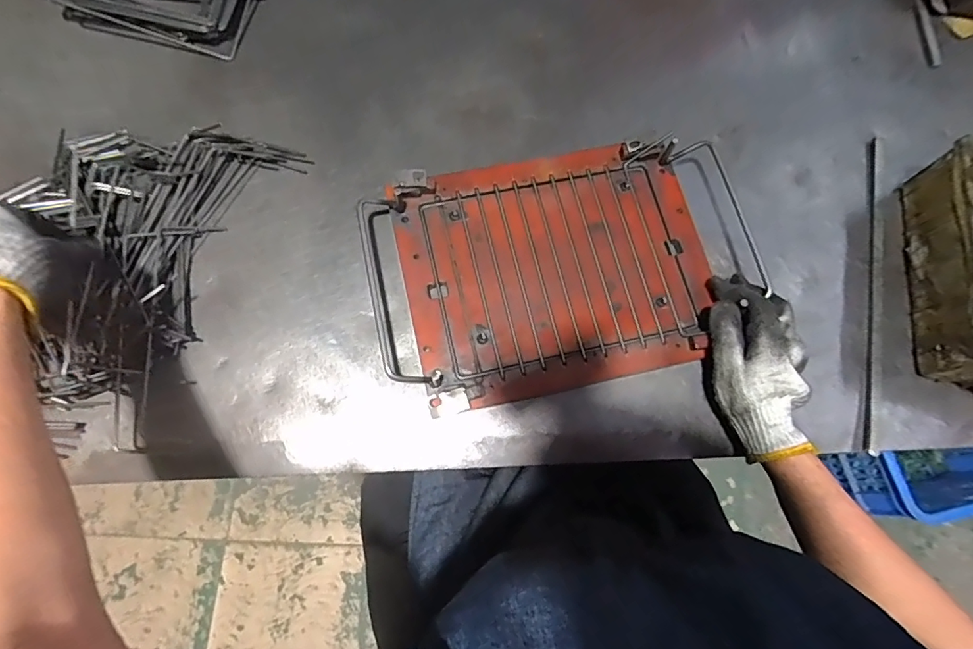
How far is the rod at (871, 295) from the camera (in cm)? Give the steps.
Opposite edges: (873, 137), (867, 452)
Real span ≈ 33.2 cm
Span in pixels = √((873 - 867)² + (452 - 137)²) = 315 px
Focal length ≈ 490 px
Depth = focal length × real span / span in pixels = 490 × 33.2 / 315 = 51.6 cm
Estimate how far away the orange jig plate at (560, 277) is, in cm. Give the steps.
Opposite edges: (374, 310), (702, 244)
Real span ≈ 33.4 cm
Span in pixels = √((702 - 374)² + (310 - 244)²) = 335 px
Depth = focal length × real span / span in pixels = 490 × 33.4 / 335 = 48.9 cm
